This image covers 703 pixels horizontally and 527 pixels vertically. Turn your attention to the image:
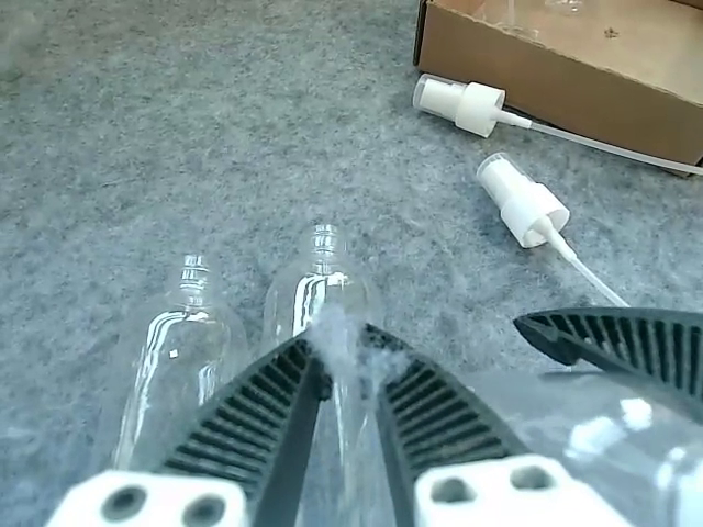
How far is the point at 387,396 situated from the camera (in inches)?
4.07

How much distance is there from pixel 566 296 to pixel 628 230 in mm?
48

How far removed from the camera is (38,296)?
0.635 ft

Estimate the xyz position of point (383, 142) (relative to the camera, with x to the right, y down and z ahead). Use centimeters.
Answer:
(1.6, -6.0, 24.2)

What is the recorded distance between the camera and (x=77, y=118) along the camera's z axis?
250 mm

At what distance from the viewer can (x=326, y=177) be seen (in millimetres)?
229

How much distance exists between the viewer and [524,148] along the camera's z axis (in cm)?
24.1

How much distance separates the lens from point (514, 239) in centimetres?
21.2

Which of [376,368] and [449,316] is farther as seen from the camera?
[449,316]

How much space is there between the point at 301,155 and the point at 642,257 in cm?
15.6

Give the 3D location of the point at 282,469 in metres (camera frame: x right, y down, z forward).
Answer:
(-0.012, 0.037, 0.089)

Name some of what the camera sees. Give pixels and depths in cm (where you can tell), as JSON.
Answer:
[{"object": "grey counter", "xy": [166, 132], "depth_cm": 24.4}, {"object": "clear bottle", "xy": [321, 288]}]

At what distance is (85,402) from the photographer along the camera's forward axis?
171mm

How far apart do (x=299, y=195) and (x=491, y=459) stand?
0.530 feet

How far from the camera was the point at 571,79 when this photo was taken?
0.226 metres

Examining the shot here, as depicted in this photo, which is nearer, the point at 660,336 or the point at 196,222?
the point at 660,336

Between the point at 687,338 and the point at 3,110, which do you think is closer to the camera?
the point at 687,338

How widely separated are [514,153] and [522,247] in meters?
0.056
